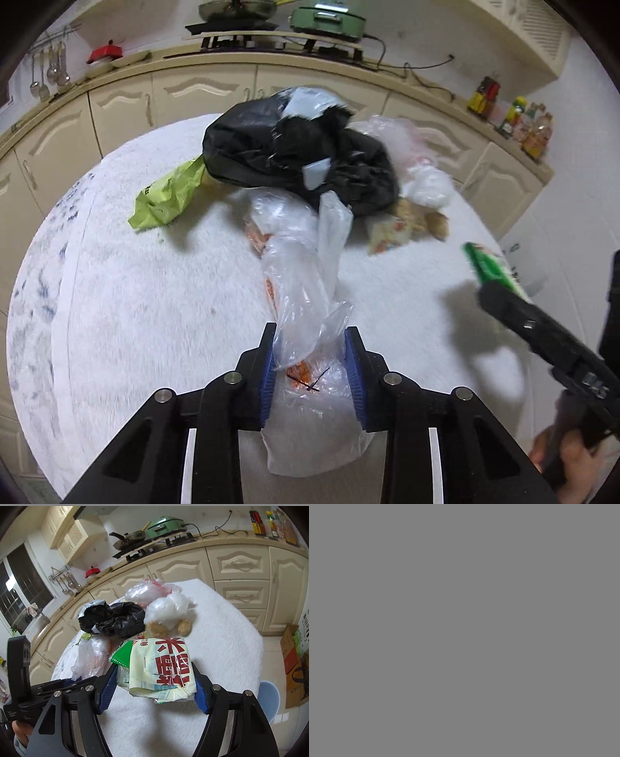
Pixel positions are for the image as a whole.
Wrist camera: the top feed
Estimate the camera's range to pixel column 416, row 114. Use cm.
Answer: 56.9
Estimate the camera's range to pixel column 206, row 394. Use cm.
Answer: 6.8
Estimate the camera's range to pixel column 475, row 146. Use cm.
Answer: 59.7
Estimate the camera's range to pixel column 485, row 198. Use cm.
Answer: 74.6
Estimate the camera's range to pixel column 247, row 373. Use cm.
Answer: 8.3
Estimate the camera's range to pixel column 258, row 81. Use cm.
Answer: 54.5
